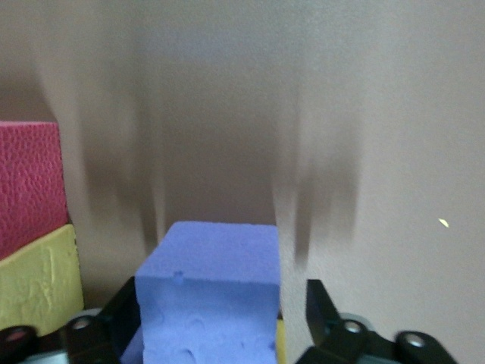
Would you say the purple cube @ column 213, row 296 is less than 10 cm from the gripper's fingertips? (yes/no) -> Yes
